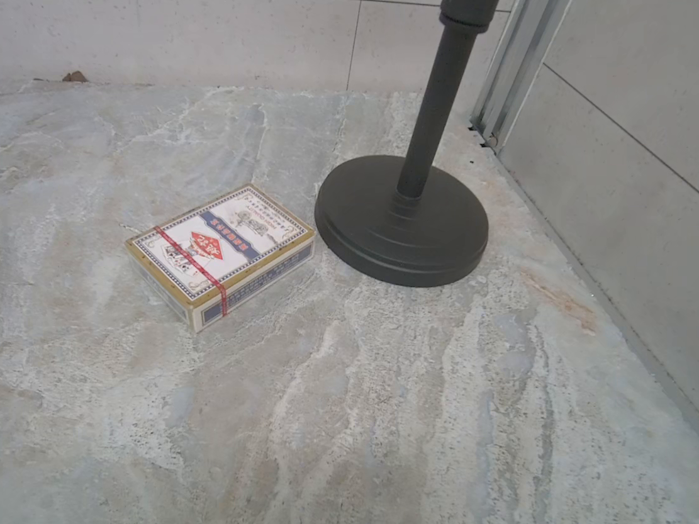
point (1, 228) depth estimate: 0.240 m
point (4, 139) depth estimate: 0.306 m
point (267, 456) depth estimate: 0.173 m
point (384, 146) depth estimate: 0.388 m
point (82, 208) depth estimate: 0.265 m
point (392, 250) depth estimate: 0.266 m
